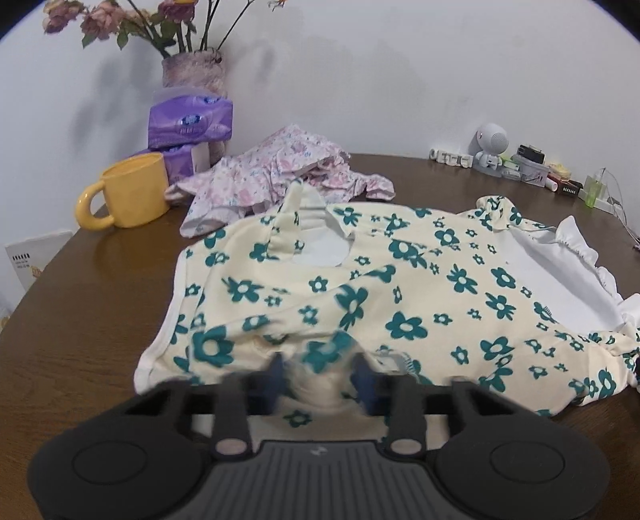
What's the distance to the glossy yellow mug located at (132, 192) from the camera position? In cm, please. Digits only.

31

distance the crumpled pink floral garment located at (280, 176) and point (151, 394)
In cm, please. Digits only.

34

Report the point-to-point distance between the glossy yellow mug located at (132, 192) and point (87, 353). In cm, please. Digits only.

22

Ranking point (150, 296) and the crumpled pink floral garment located at (280, 176) by distance from the camera, which comes out farther?

crumpled pink floral garment located at (280, 176)

What's the depth of point (502, 352) in this frame? In cm, please. Digits only.

18

